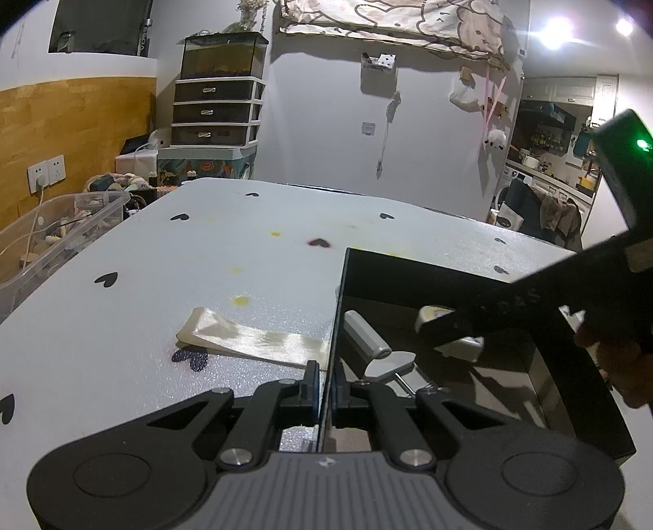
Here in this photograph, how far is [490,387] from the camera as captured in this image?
0.729 feet

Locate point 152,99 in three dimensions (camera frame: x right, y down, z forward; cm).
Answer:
(-82.1, -93.8, 104.2)

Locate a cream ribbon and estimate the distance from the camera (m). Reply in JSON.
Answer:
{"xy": [253, 338], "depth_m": 0.236}

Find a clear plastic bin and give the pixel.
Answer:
(53, 232)

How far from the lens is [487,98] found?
995 millimetres

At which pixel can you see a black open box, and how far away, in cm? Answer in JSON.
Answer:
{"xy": [429, 277], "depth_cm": 24.1}

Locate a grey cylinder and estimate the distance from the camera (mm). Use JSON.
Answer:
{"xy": [361, 338], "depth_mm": 217}

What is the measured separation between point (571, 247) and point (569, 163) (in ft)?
6.577

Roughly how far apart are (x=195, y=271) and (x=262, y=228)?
0.141 metres

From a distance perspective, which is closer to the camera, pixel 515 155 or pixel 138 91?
pixel 138 91

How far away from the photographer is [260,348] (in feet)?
0.749

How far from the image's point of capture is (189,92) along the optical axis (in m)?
0.891

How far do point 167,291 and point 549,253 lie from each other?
0.755 meters

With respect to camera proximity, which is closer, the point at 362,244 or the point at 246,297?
the point at 246,297

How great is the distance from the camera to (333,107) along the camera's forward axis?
1124 mm

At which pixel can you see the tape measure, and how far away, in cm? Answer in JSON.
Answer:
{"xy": [433, 316], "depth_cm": 22.7}

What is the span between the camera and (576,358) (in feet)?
0.570

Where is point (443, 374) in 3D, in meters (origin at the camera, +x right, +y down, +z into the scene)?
(0.095, 0.062, 0.230)

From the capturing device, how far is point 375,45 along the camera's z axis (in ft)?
3.065

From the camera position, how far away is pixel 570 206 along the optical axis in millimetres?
1027

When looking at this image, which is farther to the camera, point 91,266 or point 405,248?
point 405,248

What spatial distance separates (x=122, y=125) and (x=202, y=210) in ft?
3.224
